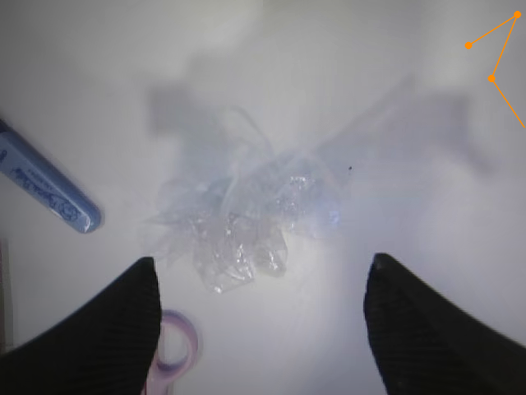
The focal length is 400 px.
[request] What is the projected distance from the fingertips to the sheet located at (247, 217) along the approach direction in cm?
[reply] 8.5 cm
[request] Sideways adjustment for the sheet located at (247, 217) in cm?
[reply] 0.5 cm to the left
